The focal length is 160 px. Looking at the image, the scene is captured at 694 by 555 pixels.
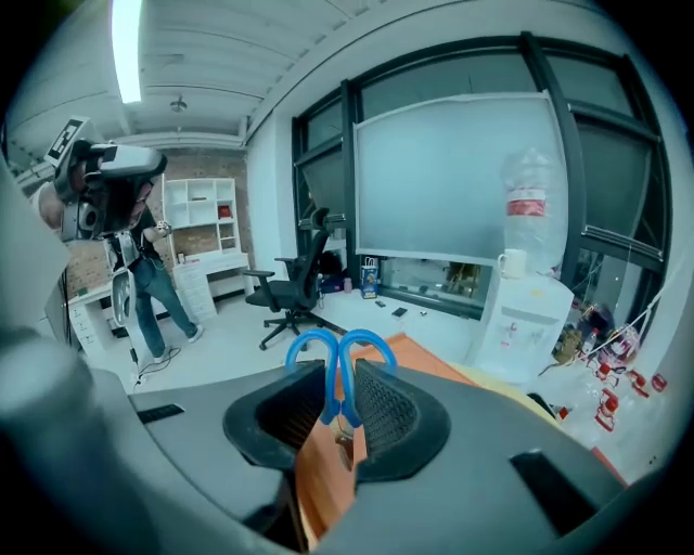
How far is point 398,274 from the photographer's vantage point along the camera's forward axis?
153.7 cm

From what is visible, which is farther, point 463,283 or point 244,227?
point 244,227

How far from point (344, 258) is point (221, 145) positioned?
103.16 inches

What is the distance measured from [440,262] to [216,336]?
2.33m

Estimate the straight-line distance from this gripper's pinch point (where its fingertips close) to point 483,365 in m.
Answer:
0.78

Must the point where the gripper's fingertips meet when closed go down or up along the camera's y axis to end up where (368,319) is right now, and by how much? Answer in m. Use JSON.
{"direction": "down", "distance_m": 0.245}

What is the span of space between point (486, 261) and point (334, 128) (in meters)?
1.99

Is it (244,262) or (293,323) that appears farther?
(244,262)

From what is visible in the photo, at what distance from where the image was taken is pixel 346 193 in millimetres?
1415

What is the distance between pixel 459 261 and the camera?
103.9 cm

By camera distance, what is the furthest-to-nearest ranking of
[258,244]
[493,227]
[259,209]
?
[258,244]
[259,209]
[493,227]

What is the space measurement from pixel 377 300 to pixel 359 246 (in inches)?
22.23

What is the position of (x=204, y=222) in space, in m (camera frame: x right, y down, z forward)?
(-1.993, -0.825, 1.871)

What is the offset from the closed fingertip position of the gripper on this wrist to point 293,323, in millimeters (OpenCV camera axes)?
(-475, 363, 1408)

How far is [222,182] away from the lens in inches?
74.65

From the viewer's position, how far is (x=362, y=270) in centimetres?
140.2

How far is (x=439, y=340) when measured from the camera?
0.89 m

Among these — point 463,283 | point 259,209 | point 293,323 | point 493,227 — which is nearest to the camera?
point 493,227

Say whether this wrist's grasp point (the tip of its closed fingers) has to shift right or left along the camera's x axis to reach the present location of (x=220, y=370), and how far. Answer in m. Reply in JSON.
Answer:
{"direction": "left", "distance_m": 1.020}

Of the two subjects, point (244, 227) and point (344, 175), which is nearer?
point (344, 175)

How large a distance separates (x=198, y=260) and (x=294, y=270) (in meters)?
1.38

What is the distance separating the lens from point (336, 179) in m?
1.61

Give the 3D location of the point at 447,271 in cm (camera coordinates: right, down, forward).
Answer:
(84.1, -7.1, 120.4)

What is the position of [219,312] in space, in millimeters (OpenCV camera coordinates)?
(-1747, 458, 1979)

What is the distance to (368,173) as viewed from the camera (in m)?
1.32

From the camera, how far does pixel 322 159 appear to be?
5.248 ft

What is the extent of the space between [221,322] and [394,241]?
85.95 inches
